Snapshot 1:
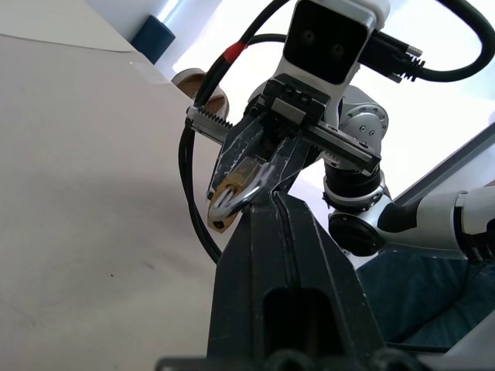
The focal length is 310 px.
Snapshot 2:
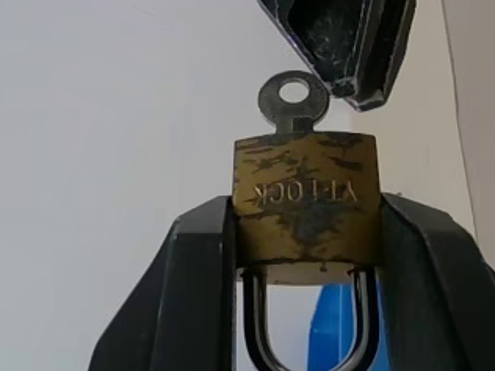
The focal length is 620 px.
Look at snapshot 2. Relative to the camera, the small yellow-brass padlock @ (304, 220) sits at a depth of 9.4cm.
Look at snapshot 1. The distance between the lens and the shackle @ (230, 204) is 10.2cm.
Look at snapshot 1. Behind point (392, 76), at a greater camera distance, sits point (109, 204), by 11.3cm.
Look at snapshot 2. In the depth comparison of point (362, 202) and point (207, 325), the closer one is point (207, 325).
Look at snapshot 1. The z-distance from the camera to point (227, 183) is 10.8cm.
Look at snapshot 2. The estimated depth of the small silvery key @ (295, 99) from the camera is 10.9cm.
